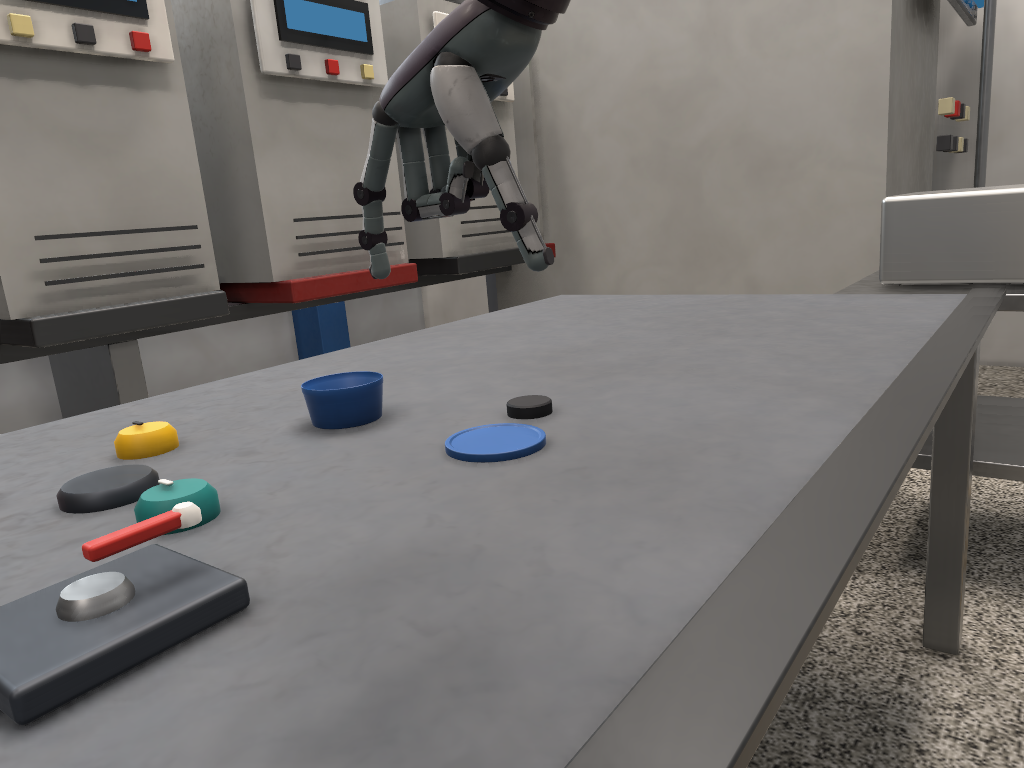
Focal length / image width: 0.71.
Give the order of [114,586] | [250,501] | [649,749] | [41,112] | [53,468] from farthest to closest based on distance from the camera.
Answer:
[41,112] → [53,468] → [250,501] → [114,586] → [649,749]

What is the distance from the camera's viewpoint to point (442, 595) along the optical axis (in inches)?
18.92

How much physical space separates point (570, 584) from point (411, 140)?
1.011ft

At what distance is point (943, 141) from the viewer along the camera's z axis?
9.601 feet

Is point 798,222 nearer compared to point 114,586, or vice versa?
point 114,586

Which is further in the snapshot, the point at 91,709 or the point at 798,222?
the point at 798,222

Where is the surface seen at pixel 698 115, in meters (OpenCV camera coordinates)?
(0.833, -1.200, 3.268)

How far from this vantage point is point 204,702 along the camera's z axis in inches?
15.36

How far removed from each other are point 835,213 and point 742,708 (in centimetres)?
307.9

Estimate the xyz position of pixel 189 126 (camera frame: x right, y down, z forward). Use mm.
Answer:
(-1017, -812, 2307)

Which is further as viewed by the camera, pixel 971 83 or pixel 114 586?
pixel 971 83

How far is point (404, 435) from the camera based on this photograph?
2.789ft

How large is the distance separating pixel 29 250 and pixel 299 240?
2.903 ft

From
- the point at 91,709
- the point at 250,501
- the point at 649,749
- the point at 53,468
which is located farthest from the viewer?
the point at 53,468

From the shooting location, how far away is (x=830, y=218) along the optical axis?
3041 mm

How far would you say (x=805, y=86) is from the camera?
2.983m

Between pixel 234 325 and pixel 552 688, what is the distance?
5.060 m

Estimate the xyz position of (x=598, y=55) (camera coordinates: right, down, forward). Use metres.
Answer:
(0.412, -1.565, 3.485)

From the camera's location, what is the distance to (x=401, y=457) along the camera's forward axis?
77.1 cm

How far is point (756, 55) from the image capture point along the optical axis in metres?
3.067

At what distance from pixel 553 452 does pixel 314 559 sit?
28.1 cm

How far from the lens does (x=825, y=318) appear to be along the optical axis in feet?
4.527

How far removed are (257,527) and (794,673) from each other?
1.430ft
